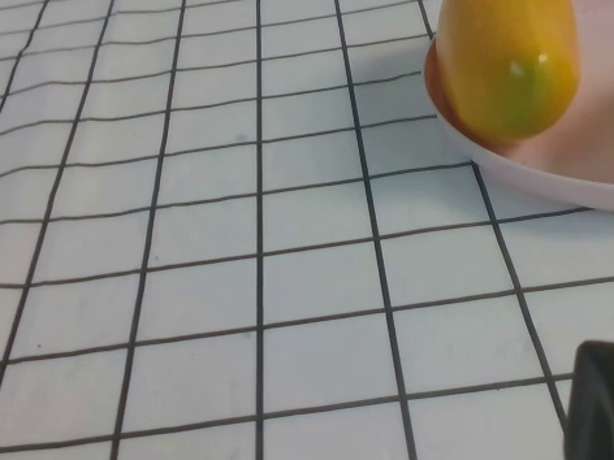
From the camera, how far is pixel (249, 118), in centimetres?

That's 41.5 centimetres.

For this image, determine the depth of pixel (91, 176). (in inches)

That's 15.7 inches.

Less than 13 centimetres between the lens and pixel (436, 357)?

no

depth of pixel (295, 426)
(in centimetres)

Depth: 26.5 centimetres.

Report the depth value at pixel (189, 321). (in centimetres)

Estimated at 31.1 centimetres.

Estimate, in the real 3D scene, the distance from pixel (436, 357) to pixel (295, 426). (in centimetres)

I'd say 5.5 centimetres.

